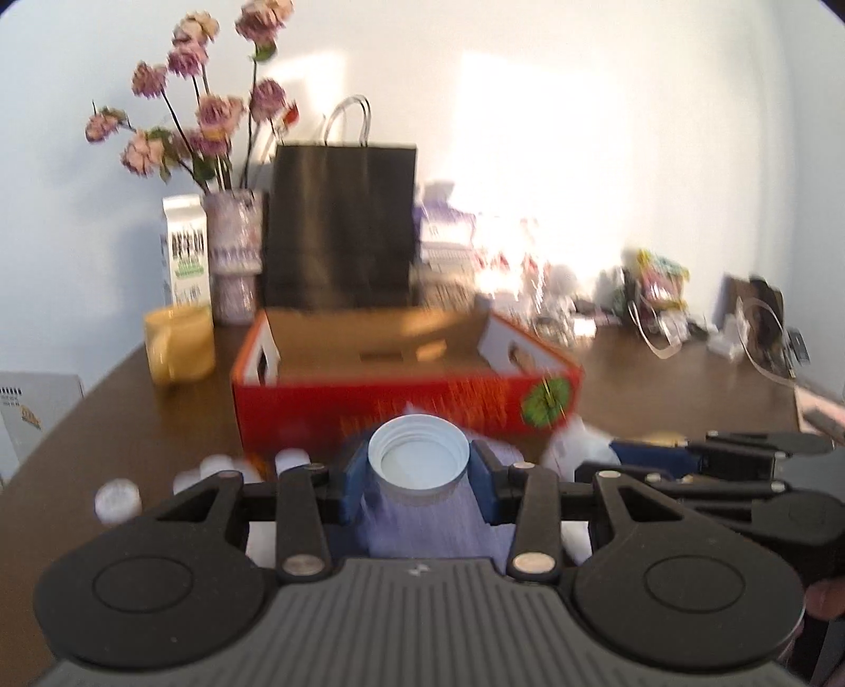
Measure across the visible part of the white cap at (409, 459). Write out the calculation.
Physical size ≈ 3.3 cm
Edges: (368, 459), (468, 459)
Apparent size = 468 − 368 = 100 px
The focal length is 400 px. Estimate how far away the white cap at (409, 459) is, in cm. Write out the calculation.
Depth = focal length × physical size ÷ apparent size = 400 × 3.3 ÷ 100 = 13.2 cm
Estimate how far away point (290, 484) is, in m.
0.089
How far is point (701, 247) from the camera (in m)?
0.939
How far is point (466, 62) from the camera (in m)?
0.673
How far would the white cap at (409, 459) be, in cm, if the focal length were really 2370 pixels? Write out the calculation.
Depth = focal length × physical size ÷ apparent size = 2370 × 3.3 ÷ 100 = 78.2 cm
